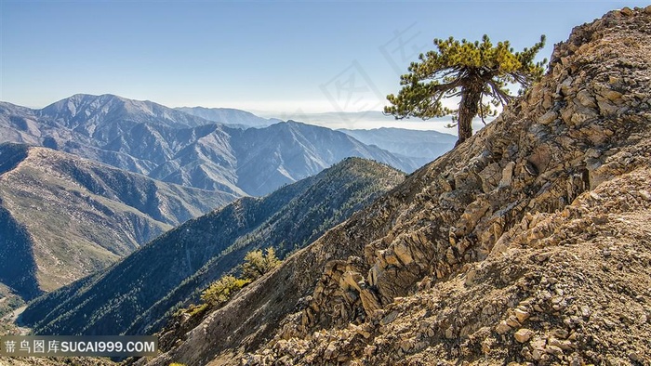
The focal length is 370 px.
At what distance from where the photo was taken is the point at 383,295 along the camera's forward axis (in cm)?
1423

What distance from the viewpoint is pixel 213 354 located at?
2630 centimetres

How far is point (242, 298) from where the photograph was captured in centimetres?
3212

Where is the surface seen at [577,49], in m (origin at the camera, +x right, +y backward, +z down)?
(11.70, -17.33, -6.21)

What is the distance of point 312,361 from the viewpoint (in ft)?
38.5

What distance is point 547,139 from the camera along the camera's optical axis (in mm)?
14008

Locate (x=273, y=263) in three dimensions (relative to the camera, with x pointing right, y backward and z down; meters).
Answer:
(-7.42, -53.53, 11.56)

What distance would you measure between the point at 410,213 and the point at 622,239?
36.7 ft

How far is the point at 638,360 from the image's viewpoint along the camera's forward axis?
607cm

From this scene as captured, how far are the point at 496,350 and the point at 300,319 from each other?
12.4 metres

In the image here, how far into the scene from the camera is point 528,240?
972 cm

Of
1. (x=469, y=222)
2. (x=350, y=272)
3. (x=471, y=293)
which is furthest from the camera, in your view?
(x=350, y=272)

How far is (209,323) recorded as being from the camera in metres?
31.4

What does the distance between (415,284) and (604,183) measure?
6.71 m

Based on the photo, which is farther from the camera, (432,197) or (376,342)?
(432,197)

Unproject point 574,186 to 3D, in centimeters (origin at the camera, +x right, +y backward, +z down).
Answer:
(769, -1152, 10)

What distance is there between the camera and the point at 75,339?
35781 mm

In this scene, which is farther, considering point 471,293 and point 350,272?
point 350,272

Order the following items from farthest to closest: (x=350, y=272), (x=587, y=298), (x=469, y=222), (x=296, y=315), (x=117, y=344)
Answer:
(x=117, y=344)
(x=296, y=315)
(x=350, y=272)
(x=469, y=222)
(x=587, y=298)

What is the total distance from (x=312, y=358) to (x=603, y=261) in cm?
837

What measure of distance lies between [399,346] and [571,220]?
5.43 metres

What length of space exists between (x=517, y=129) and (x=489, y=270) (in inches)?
363

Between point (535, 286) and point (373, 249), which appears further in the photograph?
point (373, 249)
